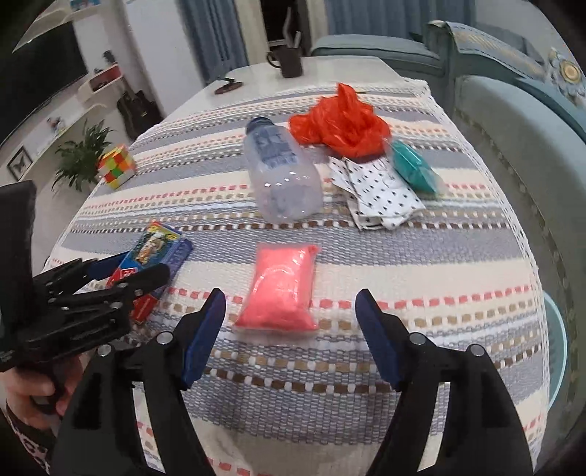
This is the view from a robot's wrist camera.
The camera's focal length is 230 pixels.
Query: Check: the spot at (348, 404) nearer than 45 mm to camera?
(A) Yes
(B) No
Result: B
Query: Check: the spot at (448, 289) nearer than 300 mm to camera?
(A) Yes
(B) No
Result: A
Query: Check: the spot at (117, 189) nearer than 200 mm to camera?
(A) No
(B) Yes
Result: A
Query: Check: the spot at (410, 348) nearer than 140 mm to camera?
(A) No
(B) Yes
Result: B
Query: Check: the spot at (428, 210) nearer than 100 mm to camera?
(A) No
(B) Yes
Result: A
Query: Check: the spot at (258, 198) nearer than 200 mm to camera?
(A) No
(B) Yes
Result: B
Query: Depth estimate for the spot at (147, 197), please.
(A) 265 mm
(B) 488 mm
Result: A
